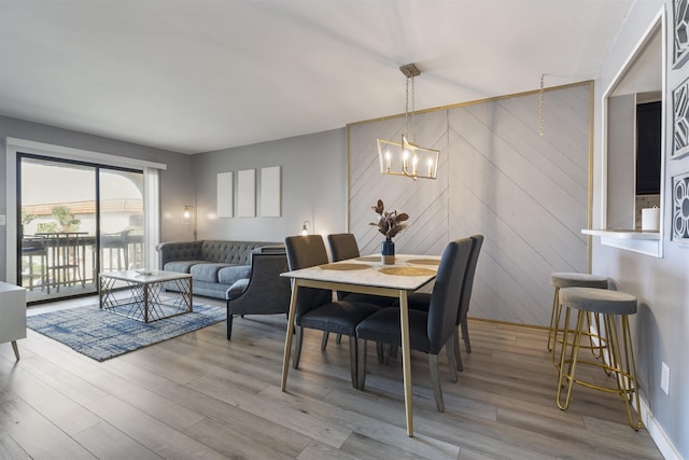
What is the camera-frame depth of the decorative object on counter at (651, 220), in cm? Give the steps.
Opposite edges: (650, 207), (650, 231)
Physical size parallel to the image plane ≈ 13.4 cm
Size in the image = 231 - 207 = 24 px
Focal length ≈ 310 px
Depth = focal length · physical size / size in the image = 310 · 13.4 / 24 = 173.1 cm
